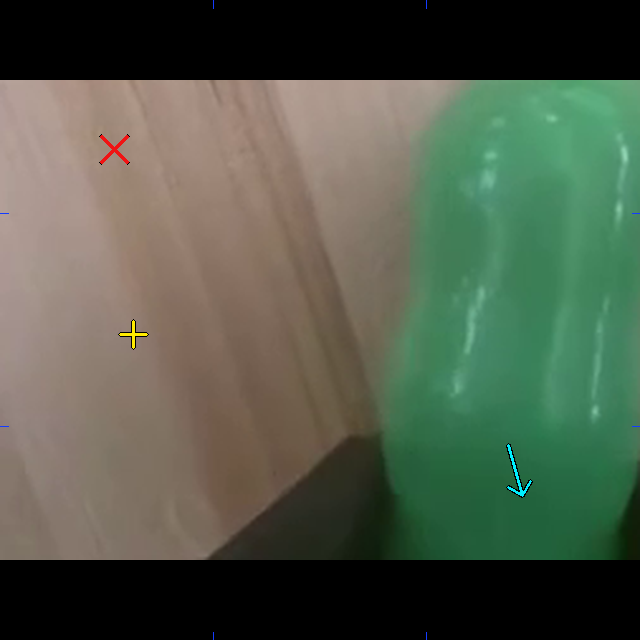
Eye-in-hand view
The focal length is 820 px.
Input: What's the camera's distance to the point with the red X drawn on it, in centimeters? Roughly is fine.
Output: 10 centimetres
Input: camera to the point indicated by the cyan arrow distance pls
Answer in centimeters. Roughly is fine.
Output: 8 centimetres
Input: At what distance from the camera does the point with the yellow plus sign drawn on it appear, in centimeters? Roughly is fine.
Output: 10 centimetres
